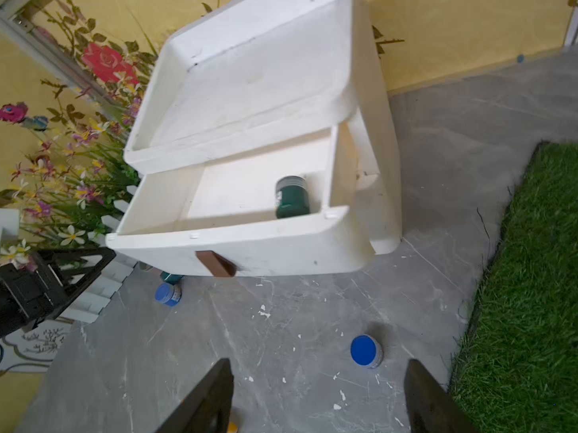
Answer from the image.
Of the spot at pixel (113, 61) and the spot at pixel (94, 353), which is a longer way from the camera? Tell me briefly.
Farther: the spot at pixel (113, 61)
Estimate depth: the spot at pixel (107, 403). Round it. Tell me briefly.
46 cm or so.
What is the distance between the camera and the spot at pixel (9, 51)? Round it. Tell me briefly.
About 63 cm from the camera.
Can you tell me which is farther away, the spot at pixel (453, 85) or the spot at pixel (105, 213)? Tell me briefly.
I think the spot at pixel (105, 213).
